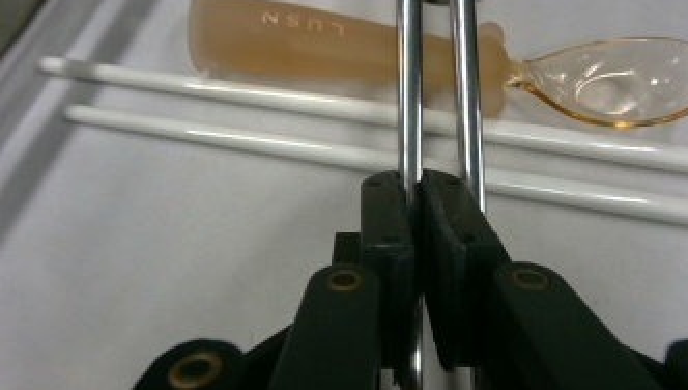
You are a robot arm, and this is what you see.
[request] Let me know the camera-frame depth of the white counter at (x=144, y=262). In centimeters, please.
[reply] Its depth is about 11.2 centimeters.
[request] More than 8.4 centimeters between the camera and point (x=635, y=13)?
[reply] Yes.
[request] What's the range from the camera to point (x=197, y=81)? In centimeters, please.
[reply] 11.9 centimeters, roughly.
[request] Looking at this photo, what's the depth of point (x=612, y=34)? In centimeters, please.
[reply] 12.6 centimeters, roughly.
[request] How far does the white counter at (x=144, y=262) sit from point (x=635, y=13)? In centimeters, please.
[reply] Best guess: 15.4 centimeters.
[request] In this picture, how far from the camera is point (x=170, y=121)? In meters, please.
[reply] Around 0.117 meters.
